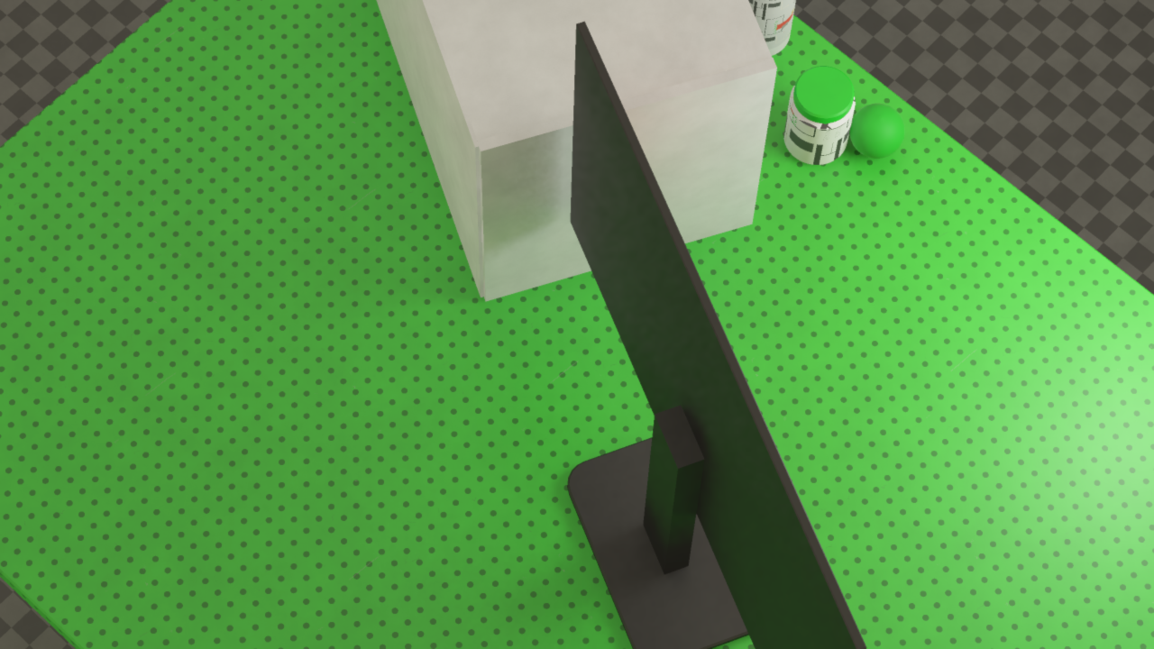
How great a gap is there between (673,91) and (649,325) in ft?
0.742

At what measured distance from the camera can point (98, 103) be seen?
9.490 ft

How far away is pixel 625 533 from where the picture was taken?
2.690 meters

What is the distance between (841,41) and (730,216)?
3.746ft

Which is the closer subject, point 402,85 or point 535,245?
point 535,245

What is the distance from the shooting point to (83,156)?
2.866 meters

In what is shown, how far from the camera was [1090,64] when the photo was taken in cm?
388.7

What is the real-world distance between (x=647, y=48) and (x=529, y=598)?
53.7 centimetres

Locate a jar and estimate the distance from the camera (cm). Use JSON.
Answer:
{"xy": [819, 115], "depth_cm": 278.5}

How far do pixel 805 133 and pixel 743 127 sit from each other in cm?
18.7

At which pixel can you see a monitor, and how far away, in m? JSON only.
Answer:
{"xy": [691, 429], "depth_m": 2.450}

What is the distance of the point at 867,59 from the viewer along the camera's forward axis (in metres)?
3.885

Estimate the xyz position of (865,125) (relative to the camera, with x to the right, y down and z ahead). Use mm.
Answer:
(293, -202, 2836)

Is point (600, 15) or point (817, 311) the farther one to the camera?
point (817, 311)

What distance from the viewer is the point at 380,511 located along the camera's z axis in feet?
8.878

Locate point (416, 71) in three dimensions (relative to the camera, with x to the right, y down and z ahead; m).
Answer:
(-0.161, -0.253, 2.791)

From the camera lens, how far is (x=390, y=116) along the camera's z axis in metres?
2.891

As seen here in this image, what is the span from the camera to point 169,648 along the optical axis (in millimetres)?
2644

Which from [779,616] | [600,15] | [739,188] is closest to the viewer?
[779,616]
